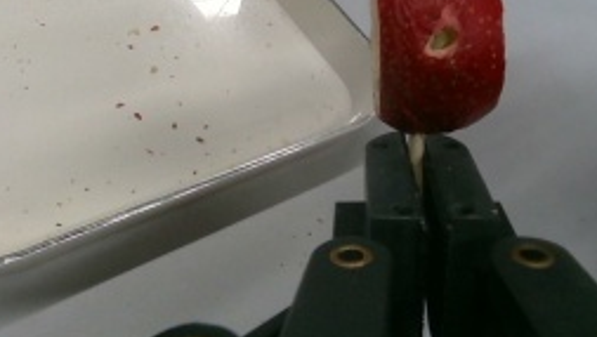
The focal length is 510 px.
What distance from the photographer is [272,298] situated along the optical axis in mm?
142

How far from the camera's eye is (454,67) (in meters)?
0.075

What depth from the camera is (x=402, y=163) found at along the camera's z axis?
0.298ft

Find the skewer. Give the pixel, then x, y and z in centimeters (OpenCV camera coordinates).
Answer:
(416,152), at (2.2, -0.3, 9.3)

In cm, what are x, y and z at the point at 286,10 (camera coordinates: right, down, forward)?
(-0.4, -6.4, 20.8)

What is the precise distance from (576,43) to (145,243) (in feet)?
0.743

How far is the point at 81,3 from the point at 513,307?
0.180m

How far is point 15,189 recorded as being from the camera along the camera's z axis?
14.4 centimetres

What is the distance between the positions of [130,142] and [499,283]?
122 mm

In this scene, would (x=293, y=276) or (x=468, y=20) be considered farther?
(x=293, y=276)

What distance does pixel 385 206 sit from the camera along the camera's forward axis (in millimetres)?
79

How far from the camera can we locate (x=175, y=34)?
18.8cm

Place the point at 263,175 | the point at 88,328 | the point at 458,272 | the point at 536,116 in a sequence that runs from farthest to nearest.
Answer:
the point at 536,116 → the point at 263,175 → the point at 88,328 → the point at 458,272

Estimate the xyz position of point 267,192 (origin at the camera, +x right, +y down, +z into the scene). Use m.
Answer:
(-0.009, 0.007, 0.161)

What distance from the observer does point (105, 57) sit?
175 mm

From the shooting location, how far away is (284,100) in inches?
7.10

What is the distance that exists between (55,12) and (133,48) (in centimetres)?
2.9

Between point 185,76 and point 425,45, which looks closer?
point 425,45
